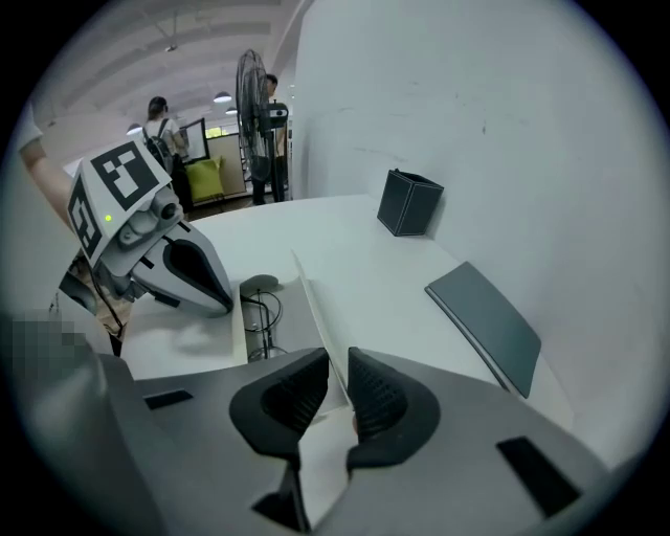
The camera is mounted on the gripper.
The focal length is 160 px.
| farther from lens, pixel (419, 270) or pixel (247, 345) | pixel (419, 270) |
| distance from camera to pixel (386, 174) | 41.5 cm |
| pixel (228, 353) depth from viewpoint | 14.0 cm |
